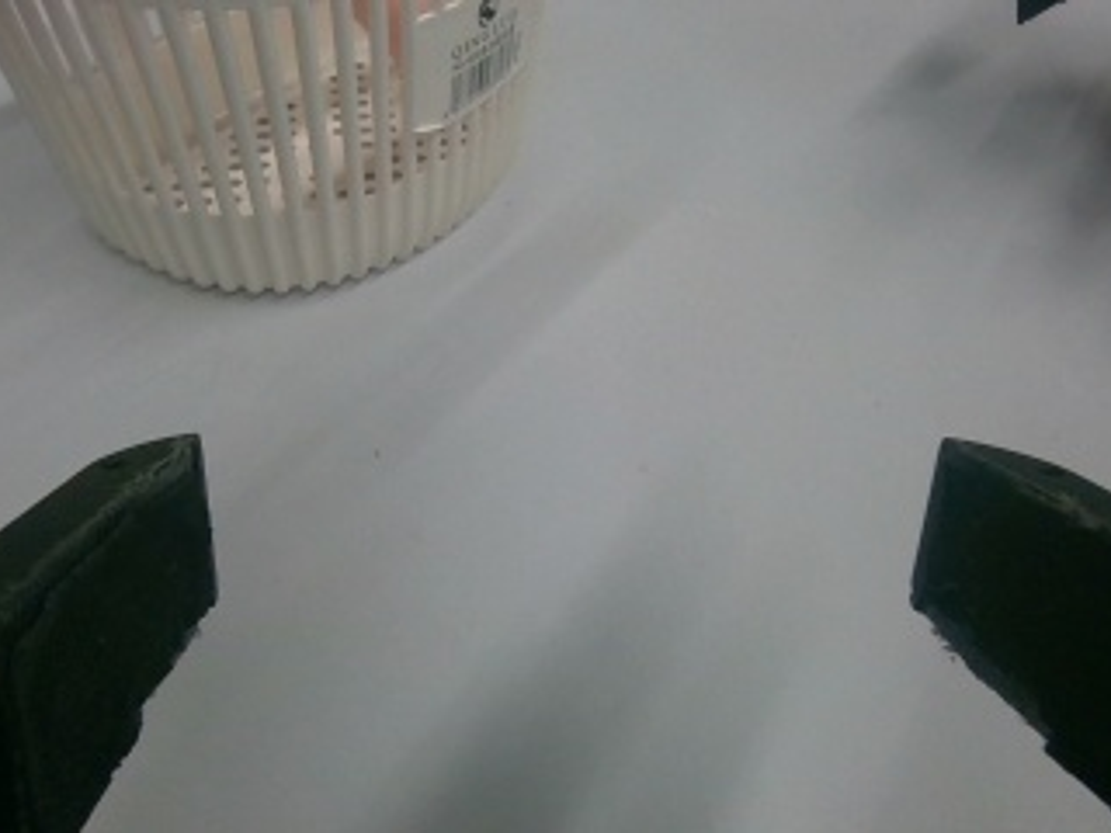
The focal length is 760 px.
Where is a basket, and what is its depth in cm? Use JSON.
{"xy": [279, 133], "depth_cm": 16.7}
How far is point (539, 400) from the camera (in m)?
0.201
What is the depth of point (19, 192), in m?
0.232
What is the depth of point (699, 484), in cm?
18.9
